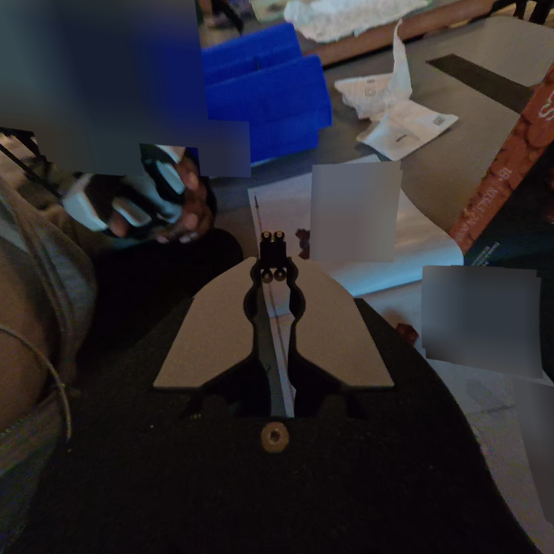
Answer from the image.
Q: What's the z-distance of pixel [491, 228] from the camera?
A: 0.166 m
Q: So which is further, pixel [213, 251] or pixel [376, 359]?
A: pixel [213, 251]
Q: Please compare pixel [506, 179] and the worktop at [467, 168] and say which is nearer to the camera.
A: pixel [506, 179]
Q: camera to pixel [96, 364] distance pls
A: 0.226 m
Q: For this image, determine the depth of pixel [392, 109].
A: 0.336 m
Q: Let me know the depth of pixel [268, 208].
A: 0.296 m
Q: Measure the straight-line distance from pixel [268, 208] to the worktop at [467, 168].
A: 0.233 m
